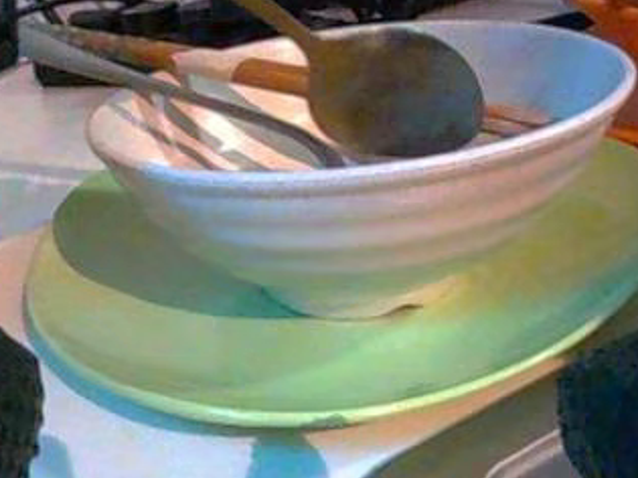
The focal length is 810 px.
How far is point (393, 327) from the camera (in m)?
0.23
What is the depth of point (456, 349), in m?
0.22
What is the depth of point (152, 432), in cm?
22.5
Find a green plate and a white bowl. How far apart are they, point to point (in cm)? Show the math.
Green plate: pixel (142, 316), depth ≈ 26.0 cm
White bowl: pixel (367, 240), depth ≈ 19.1 cm
Difference across the image ≈ 6.5 cm
Depth difference = 26.0 − 19.1 = 6.9 cm
Total distance = √(difference across the image² + depth difference²) = √(6.5² + 6.9²) = 9.5 cm
